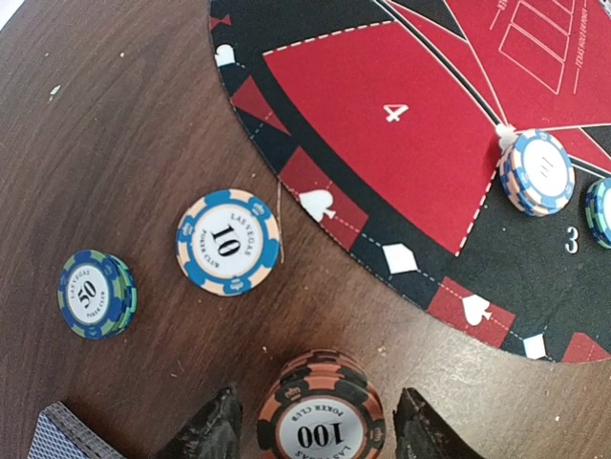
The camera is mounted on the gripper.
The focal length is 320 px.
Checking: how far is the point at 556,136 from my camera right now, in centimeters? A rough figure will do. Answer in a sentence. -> Measured from the camera, the point at 556,136 is 14 centimeters away.
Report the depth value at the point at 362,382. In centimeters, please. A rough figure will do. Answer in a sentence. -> The point at 362,382 has a depth from the camera of 9 centimeters.
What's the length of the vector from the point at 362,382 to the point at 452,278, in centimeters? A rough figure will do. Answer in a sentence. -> From the point at 362,382 to the point at 452,278 it is 6 centimeters.
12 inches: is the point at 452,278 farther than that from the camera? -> no
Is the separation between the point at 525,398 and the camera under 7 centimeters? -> no
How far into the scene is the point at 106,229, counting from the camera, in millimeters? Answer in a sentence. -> The camera sees the point at 106,229 at a depth of 136 millimeters.
